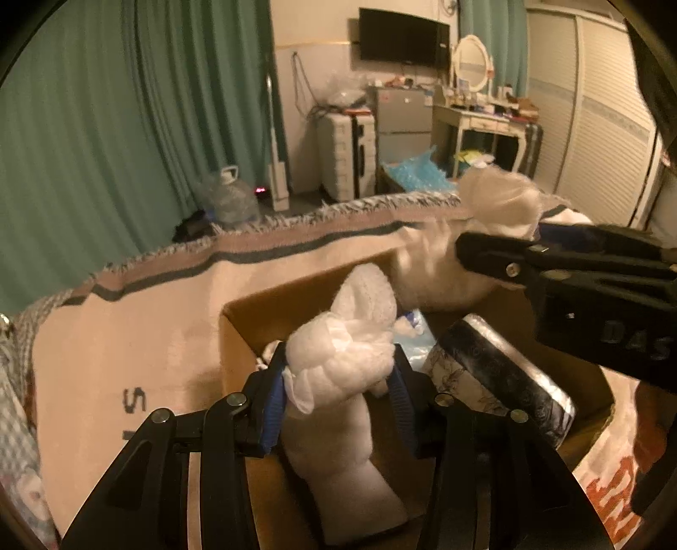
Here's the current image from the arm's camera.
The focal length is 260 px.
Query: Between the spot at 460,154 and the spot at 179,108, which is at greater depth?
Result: the spot at 460,154
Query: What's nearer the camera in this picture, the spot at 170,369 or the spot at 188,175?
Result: the spot at 170,369
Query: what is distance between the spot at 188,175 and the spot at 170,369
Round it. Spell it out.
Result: one hundred eighty-six centimetres
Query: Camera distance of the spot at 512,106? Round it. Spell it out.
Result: one hundred thirty-four centimetres
